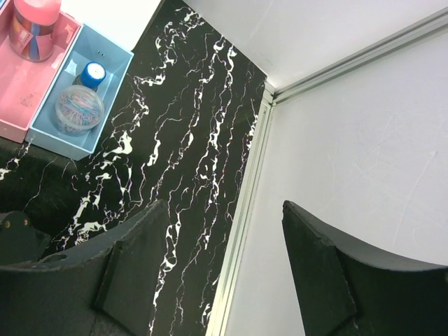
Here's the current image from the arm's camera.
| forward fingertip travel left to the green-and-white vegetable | no green-and-white vegetable in this image |
| fingertip plane to the blue-capped bottle | 26.0 centimetres |
| L/R of the pink bin seen at (14, 98) w.r.t. gripper | left |
